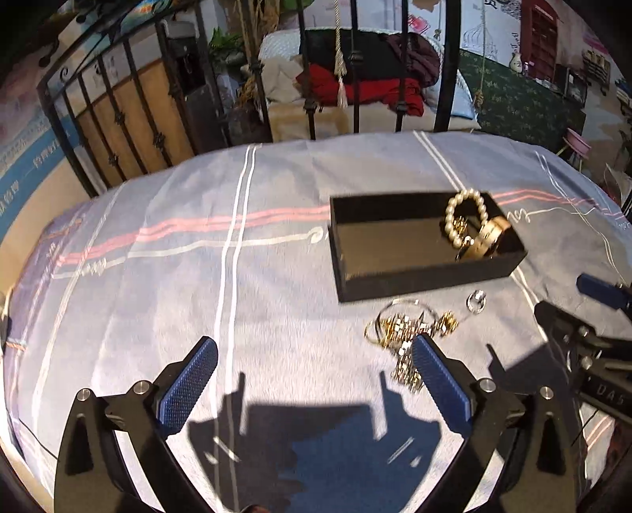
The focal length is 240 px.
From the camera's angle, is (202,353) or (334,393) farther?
(334,393)

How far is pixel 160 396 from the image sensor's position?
61 mm

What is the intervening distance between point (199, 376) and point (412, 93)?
1.273 metres

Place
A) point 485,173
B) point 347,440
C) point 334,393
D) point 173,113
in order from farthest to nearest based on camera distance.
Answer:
point 173,113, point 485,173, point 334,393, point 347,440

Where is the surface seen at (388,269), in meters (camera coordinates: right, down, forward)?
(0.070, 0.003, 0.225)

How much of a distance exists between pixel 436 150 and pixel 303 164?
9.23 inches

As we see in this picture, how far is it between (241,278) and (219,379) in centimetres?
9.8

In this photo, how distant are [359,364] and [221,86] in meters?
2.014

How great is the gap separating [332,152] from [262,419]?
1.150 ft

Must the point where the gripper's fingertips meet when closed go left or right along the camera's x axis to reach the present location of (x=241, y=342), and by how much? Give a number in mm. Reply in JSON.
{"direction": "left", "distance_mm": 61}

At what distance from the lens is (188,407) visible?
0.073 meters

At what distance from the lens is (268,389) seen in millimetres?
161

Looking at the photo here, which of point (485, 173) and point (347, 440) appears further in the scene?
point (485, 173)

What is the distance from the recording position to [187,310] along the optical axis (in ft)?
0.666

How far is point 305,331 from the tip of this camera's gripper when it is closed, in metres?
0.064

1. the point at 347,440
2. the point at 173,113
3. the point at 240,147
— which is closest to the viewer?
the point at 347,440

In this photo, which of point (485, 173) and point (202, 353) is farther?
point (485, 173)

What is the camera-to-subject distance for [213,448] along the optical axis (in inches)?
5.09

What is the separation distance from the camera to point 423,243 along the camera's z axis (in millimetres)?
240

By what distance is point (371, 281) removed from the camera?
18.4cm

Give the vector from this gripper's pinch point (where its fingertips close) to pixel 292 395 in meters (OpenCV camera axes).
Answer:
(-0.017, 0.059, 0.028)

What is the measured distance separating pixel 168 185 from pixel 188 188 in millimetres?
55

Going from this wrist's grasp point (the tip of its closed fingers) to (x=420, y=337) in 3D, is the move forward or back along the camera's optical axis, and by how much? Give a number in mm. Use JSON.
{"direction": "back", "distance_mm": 26}

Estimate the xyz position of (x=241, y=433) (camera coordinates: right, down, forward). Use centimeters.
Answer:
(-5.4, 12.1, 13.9)

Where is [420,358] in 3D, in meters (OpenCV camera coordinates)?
(0.049, 0.043, 0.100)

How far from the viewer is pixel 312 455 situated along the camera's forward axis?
129 mm

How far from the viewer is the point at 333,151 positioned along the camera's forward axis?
34.5cm
